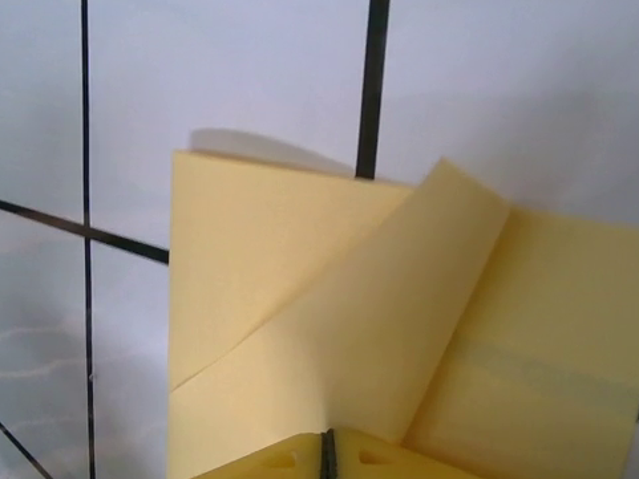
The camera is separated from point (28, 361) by 20 cm.
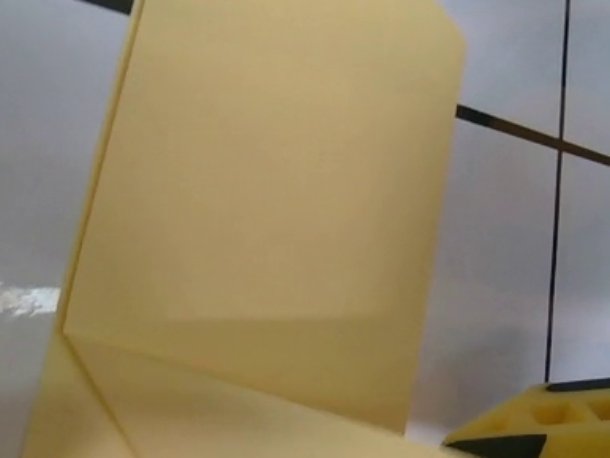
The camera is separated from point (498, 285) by 20 cm.
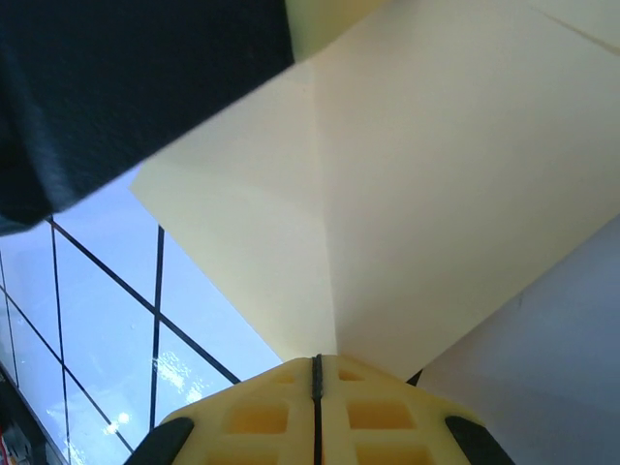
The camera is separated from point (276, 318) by 11 cm.
